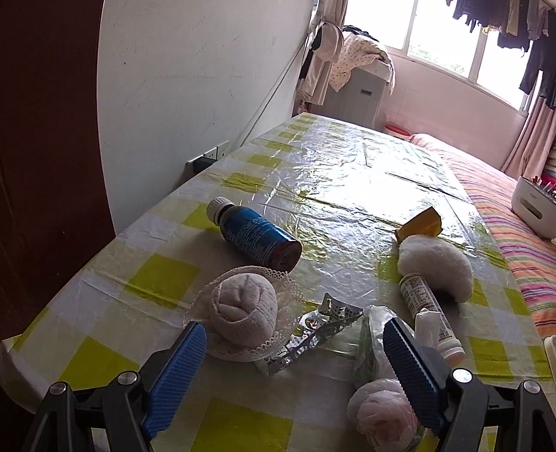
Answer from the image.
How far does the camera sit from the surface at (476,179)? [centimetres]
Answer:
About 77.7 centimetres.
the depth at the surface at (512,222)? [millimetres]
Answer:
About 513 millimetres.
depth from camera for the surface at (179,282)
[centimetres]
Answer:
About 22.7 centimetres.
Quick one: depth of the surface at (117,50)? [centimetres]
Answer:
About 33.9 centimetres.
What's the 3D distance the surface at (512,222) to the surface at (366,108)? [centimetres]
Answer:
About 166.4 centimetres.
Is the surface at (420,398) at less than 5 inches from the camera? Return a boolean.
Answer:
True
